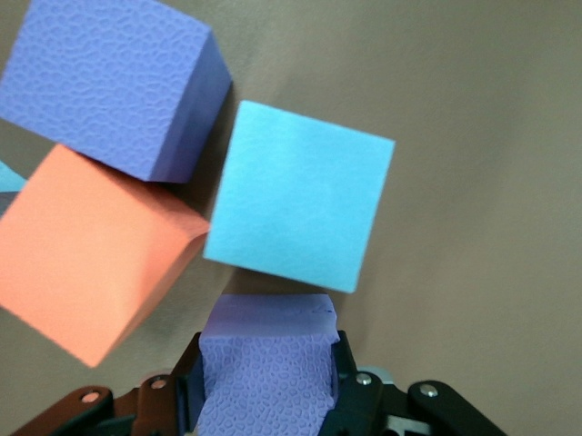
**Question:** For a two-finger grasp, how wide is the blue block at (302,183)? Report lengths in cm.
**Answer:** 5.8

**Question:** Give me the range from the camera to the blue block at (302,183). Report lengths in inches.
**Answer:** 5.1

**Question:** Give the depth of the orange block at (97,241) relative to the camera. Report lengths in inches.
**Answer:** 5.1

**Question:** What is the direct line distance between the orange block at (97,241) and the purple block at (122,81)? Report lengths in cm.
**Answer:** 5.9

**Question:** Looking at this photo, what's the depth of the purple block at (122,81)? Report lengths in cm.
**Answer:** 12.4

